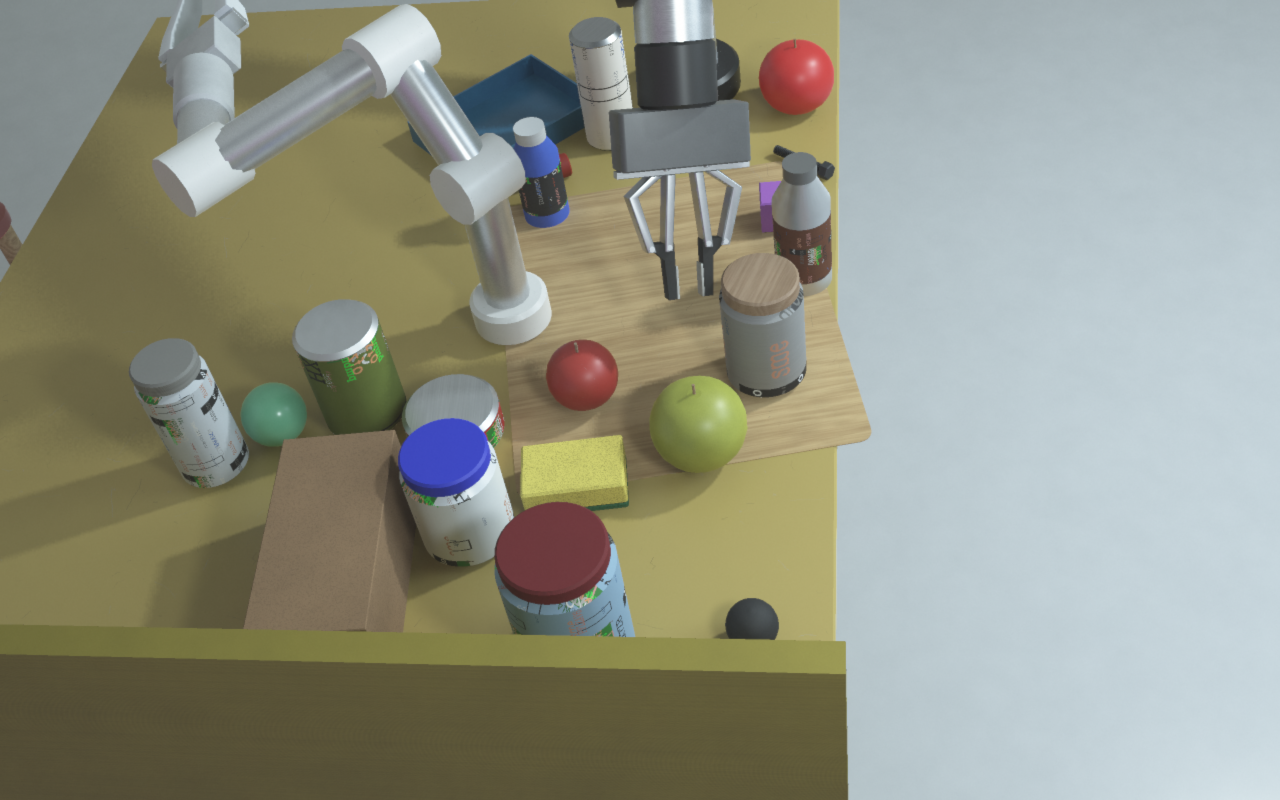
what is the distance from camera to the surface at 234,457 minus the distance to the surface at 523,537
[mm]
238

Relative to the camera, is the jar at 188,412 farther off than the surface at 105,638? True or false?
true

Depth reading at the sponge at 576,473? [mm]
1137

How far off is the can at 349,367 from whoever took this picture? [mm]
1163

